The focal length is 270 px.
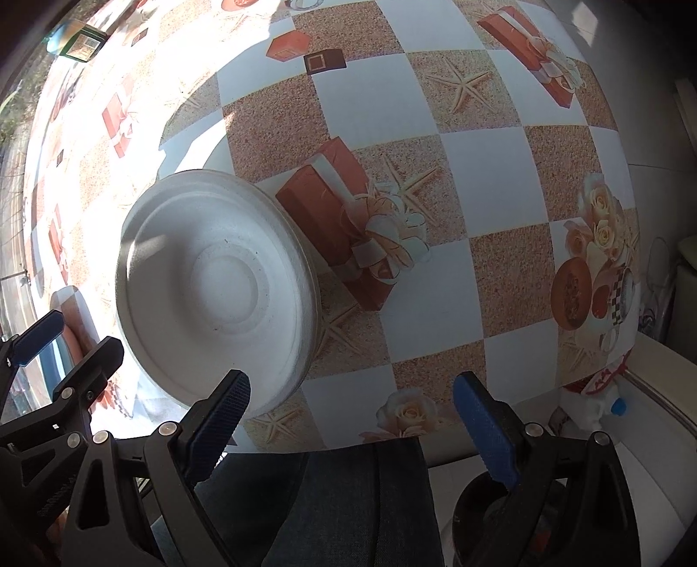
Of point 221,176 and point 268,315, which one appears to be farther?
point 268,315

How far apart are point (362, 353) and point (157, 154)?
0.229 m

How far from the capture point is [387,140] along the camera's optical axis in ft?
0.488

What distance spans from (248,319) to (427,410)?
0.149 meters

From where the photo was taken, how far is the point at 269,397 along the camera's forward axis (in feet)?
0.482

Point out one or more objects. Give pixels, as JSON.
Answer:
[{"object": "white appliance", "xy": [654, 436]}]

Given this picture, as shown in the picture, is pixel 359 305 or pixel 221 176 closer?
pixel 221 176

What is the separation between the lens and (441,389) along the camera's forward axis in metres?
0.184

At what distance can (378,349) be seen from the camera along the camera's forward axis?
0.181 m

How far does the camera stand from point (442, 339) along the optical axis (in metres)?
0.177

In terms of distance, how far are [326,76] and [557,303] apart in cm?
23.6

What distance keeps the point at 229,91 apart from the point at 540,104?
0.235 m

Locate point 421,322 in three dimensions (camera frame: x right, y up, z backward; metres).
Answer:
(0.046, -0.018, -0.175)

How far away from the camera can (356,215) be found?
162 mm

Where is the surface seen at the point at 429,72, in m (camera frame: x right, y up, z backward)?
(0.054, 0.155, -0.132)

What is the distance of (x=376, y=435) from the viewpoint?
195 millimetres

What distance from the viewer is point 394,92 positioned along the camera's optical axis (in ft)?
0.455
